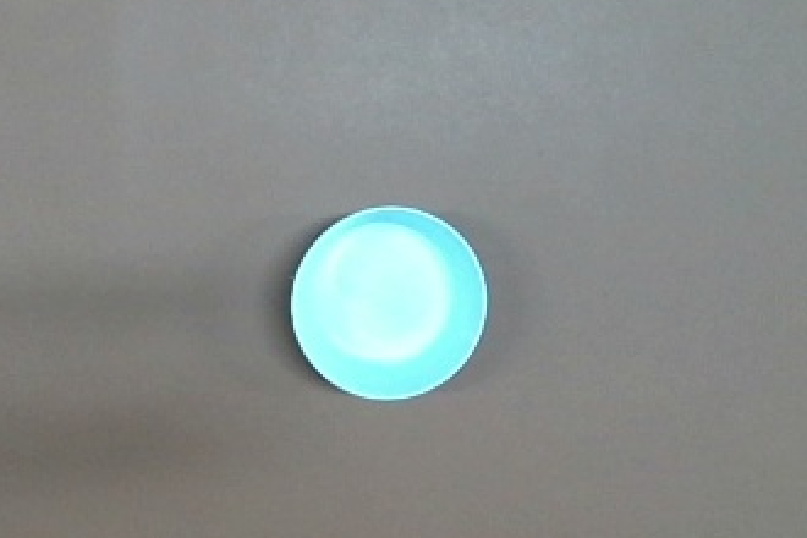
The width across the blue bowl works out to 5 in.
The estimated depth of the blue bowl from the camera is 24 in.
